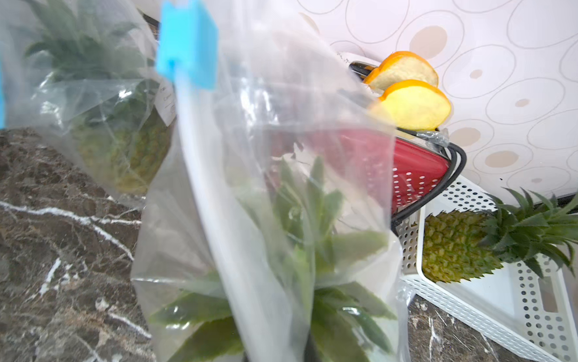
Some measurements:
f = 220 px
(1) How far is point x=494, y=55 from me, looking through this camera?
a: 274 mm
b: 399 mm
Solution: b: 399 mm
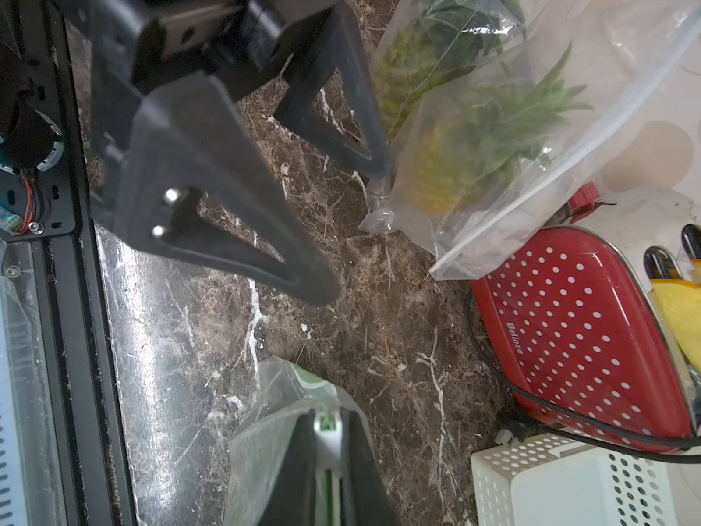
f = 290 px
(2) How far is point x=169, y=482 from me, looking through this camera?
a: 501 mm
b: 316 mm
c: 200 mm
Solution: b: 316 mm
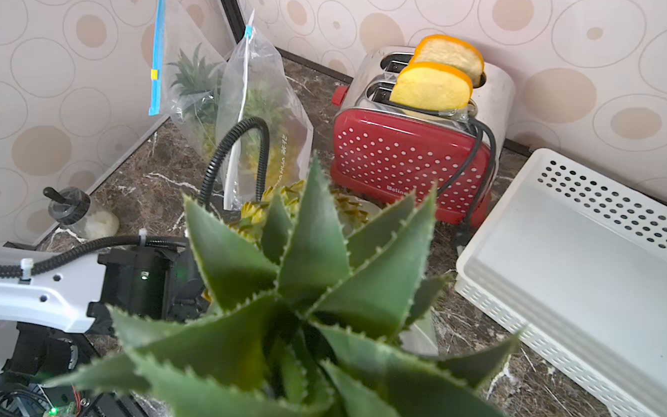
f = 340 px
(3) How far is point x=623, y=84 from me, looking through this camera?
a: 258 mm
b: 1066 mm
c: 525 mm
d: 2164 mm
Solution: c: 525 mm
